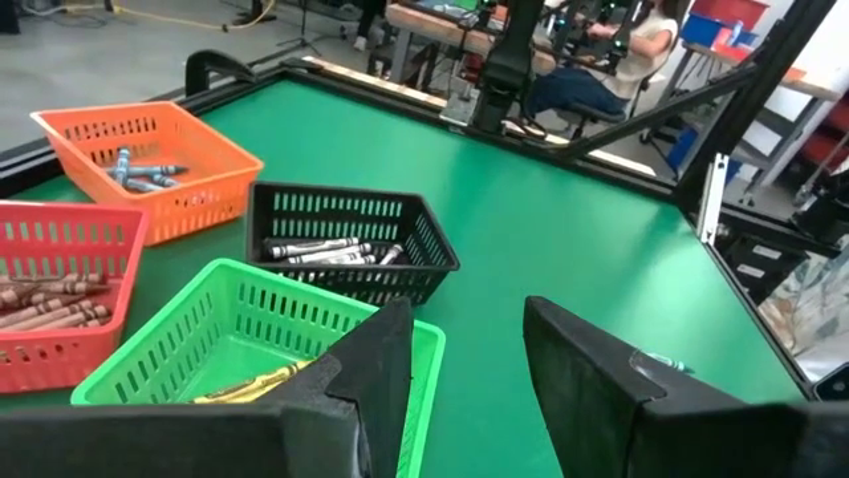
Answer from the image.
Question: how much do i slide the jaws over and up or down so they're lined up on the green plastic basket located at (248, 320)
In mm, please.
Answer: Left by 129 millimetres; down by 90 millimetres

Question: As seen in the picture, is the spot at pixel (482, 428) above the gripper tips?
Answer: No

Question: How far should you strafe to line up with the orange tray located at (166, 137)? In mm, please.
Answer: Left by 269 millimetres

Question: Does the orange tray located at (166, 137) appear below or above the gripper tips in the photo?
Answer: Above

